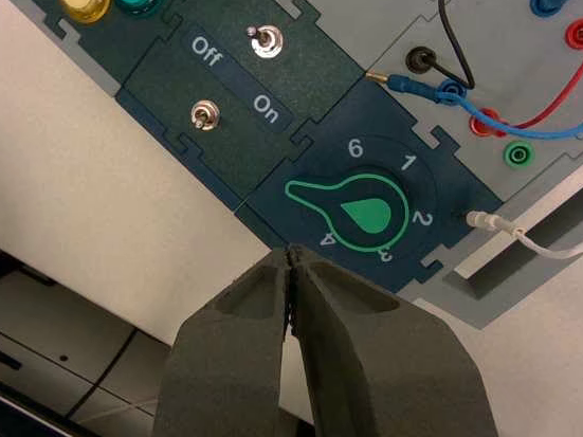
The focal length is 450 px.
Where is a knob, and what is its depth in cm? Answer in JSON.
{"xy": [360, 208], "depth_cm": 23.5}
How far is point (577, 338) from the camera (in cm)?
32.2
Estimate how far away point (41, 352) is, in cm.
55.9
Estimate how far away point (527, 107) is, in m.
0.226
